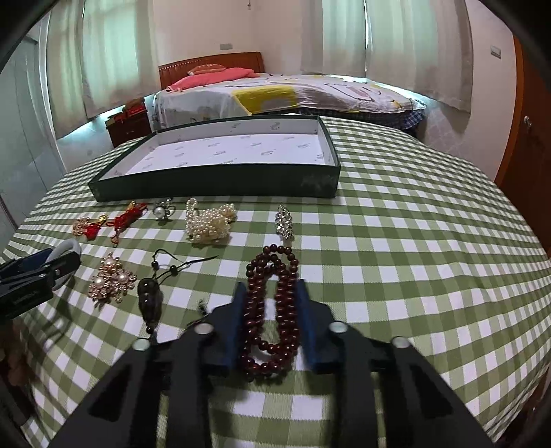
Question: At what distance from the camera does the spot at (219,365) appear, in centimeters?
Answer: Around 6 cm

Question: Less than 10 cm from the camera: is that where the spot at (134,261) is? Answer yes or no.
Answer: No

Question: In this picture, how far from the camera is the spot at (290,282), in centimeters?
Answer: Around 13 cm

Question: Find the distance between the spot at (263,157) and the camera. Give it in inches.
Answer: Around 11 in

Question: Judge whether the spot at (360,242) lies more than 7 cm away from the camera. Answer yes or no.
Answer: Yes

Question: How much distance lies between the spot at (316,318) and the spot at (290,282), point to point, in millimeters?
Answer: Around 46 mm

